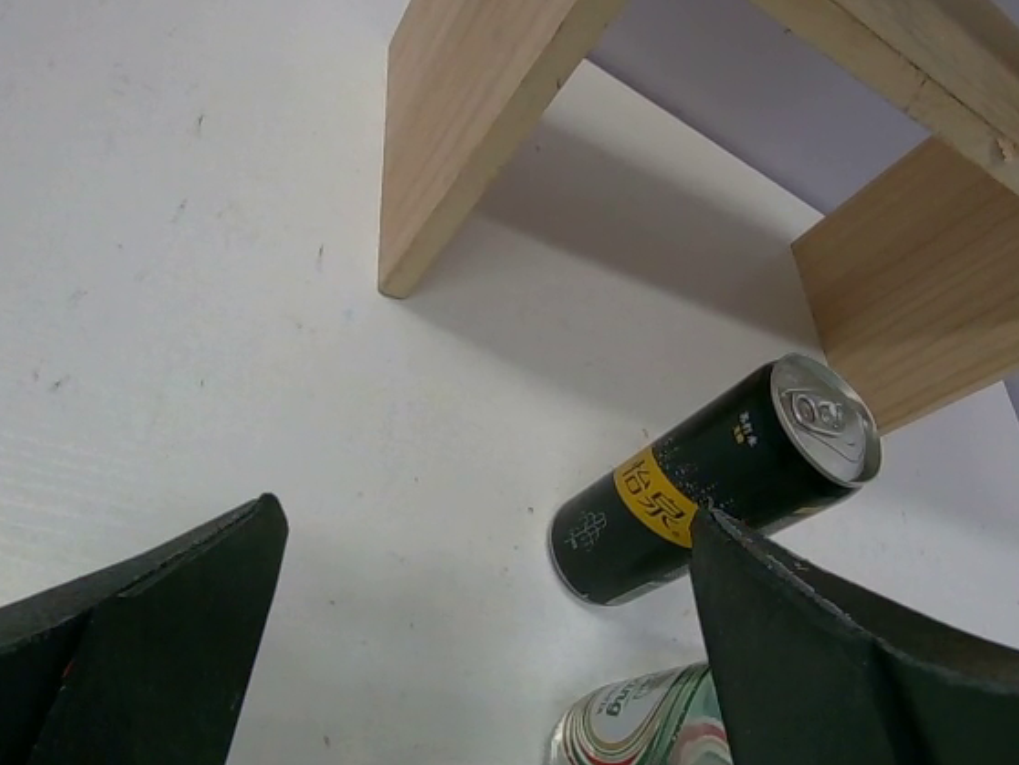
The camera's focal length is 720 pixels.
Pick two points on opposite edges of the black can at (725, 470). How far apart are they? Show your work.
True size ≈ 15.0 cm
Opposite edges: (552, 557), (862, 402)
Size in pixels = √((862 − 552)² + (557 − 402)²) = 347 px
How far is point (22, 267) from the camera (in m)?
0.27
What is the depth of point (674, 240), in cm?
53.0
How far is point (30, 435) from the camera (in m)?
0.25
